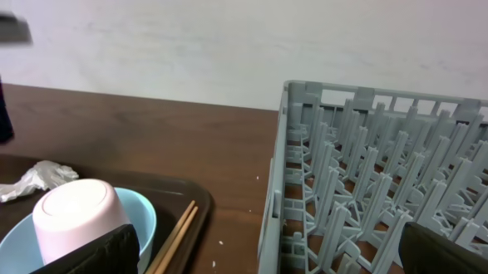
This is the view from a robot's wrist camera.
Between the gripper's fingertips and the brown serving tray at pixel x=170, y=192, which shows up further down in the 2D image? The gripper's fingertips are further down in the 2D image.
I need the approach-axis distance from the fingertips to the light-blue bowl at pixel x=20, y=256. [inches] 3.5 inches ahead.
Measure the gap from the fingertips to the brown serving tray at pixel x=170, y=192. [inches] I estimate 11.6 inches.
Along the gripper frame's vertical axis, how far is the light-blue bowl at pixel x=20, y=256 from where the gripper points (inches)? Move 4.0 inches down.
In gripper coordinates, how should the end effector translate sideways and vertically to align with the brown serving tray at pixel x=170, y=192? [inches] Go 4.9 inches left and 5.2 inches down.
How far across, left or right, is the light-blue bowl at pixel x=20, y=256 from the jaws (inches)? 7.8 inches left, roughly.
